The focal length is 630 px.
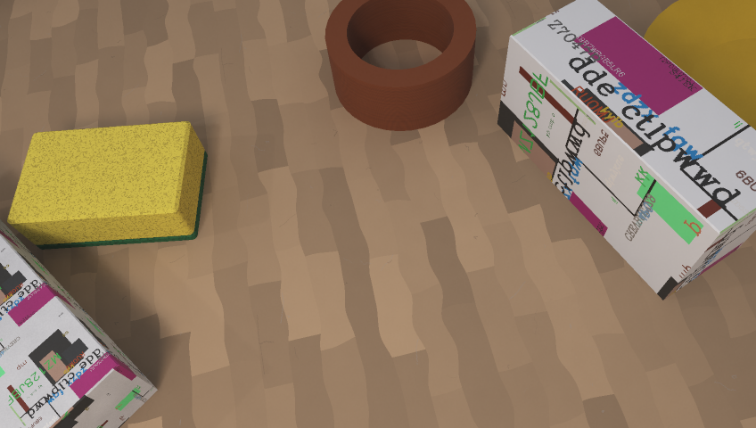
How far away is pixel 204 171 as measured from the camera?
450mm

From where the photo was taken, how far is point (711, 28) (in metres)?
0.472

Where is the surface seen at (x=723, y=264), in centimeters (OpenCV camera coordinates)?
(21.4, 3.1, 38.8)

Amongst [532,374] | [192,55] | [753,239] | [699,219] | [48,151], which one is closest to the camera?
[699,219]

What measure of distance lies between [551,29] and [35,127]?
0.390m

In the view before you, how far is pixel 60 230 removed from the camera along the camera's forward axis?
0.408 meters

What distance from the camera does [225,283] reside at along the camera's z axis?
0.408m

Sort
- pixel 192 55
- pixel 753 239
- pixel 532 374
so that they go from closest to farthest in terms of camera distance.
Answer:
pixel 532 374 → pixel 753 239 → pixel 192 55

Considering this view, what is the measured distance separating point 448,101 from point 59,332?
0.941 feet

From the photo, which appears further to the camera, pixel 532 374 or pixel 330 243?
pixel 330 243

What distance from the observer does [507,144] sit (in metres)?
0.445

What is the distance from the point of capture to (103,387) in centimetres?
33.1

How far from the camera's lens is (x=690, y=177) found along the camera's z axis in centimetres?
32.0

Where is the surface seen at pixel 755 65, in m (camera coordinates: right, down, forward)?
(0.276, -0.109, 0.458)

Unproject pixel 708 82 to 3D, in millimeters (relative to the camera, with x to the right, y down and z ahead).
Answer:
(239, -95, 453)

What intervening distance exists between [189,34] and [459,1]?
229 mm

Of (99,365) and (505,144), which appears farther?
(505,144)

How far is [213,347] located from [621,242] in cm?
26.1

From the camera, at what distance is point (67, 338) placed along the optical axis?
1.111ft

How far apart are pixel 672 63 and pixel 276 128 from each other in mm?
269

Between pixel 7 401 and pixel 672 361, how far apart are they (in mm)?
364

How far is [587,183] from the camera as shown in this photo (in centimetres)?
38.7

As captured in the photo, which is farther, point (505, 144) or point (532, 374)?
point (505, 144)
